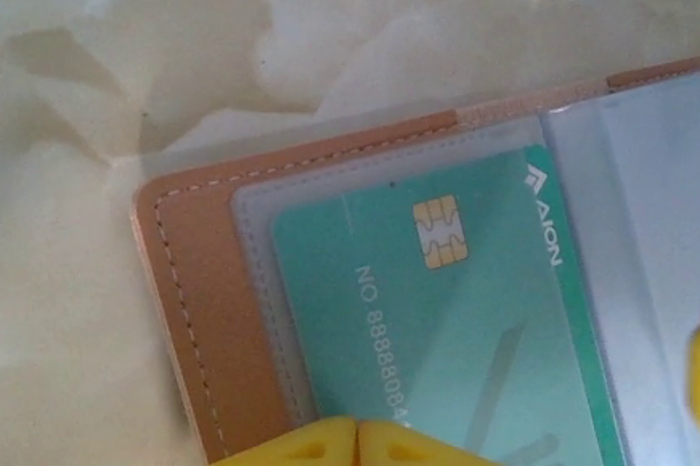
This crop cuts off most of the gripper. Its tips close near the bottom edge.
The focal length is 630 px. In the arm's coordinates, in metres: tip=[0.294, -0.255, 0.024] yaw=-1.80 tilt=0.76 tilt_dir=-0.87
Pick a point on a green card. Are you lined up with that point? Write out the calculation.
Green card: at (443, 312)
Where the gripper would land, going straight down: (326, 438)
Error right in the image ≈ 0.016 m
Error up in the image ≈ 0.020 m
Image right, in the arm's axes = (cos(yaw), sin(yaw)) = (cos(-1.80), sin(-1.80)) = (-0.227, -0.974)
Image up, in the arm's axes = (-sin(yaw), cos(yaw)) = (0.974, -0.227)
Move = error right * image right + error up * image up = 0.016 * (-0.227, -0.974) + 0.020 * (0.974, -0.227) = (0.016, -0.020) m
Goal = tip + move = (0.294, -0.255) + (0.016, -0.020) = (0.310, -0.275) m
Distance to move = sqrt(0.016^2 + (-0.020)^2) = 0.026 m
Lined up (within 0.02 m)? 0.026 >= 0.02, so no
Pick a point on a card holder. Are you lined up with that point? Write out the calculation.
Card holder: at (190, 296)
Where the gripper would land, going straight down: (326, 438)
Error right in the image ≈ -0.025 m
Error up in the image ≈ 0.022 m
Image right, in the arm's axes = (cos(yaw), sin(yaw)) = (cos(-1.80), sin(-1.80)) = (-0.227, -0.974)
Image up, in the arm's axes = (-sin(yaw), cos(yaw)) = (0.974, -0.227)
Move = error right * image right + error up * image up = -0.025 * (-0.227, -0.974) + 0.022 * (0.974, -0.227) = (0.027, 0.019) m
Goal = tip + move = (0.294, -0.255) + (0.027, 0.019) = (0.321, -0.236) m
Distance to move = sqrt(0.027^2 + 0.019^2) = 0.033 m
Lined up (within 0.02 m)? 0.033 >= 0.02, so no
